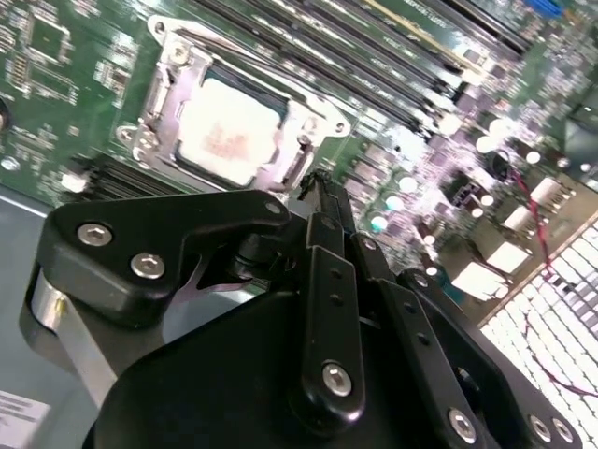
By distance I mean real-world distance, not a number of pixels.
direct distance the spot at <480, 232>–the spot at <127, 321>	0.190 m
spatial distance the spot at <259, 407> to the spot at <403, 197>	0.164 m
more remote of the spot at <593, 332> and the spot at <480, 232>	The spot at <480, 232>
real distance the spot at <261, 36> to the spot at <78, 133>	0.108 m
